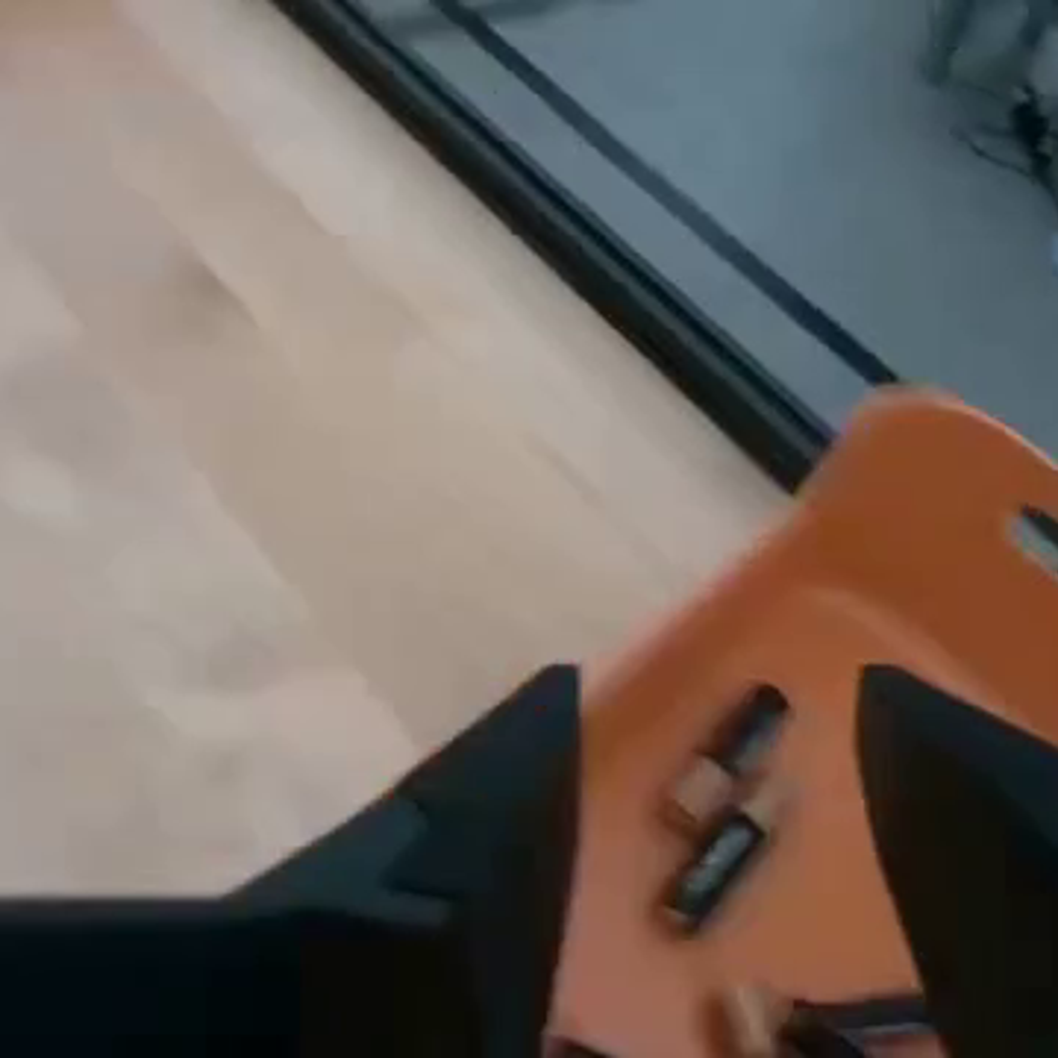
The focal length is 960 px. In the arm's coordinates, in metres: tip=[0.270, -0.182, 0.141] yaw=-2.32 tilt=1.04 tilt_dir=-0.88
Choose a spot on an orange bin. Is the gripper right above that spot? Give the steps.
Orange bin: at (715, 800)
Going straight down, the gripper lands at: (543, 998)
Error right in the picture ≈ 0.042 m
Error up in the picture ≈ 0.049 m
Picture right, in the arm's axes = (cos(yaw), sin(yaw)) = (cos(-2.32), sin(-2.32)) = (-0.681, -0.732)
Picture up, in the arm's axes = (-sin(yaw), cos(yaw)) = (0.732, -0.681)
Move = error right × picture right + error up × picture up = 0.042 × (-0.681, -0.732) + 0.049 × (0.732, -0.681) = (0.007, -0.064) m
New position = tip + move = (0.270, -0.182) + (0.007, -0.064) = (0.277, -0.246) m
Length of the move = √(0.007² + (-0.064)²) = 0.064 m
Lined up (within 0.02 m)? 0.064 ≥ 0.02, so no
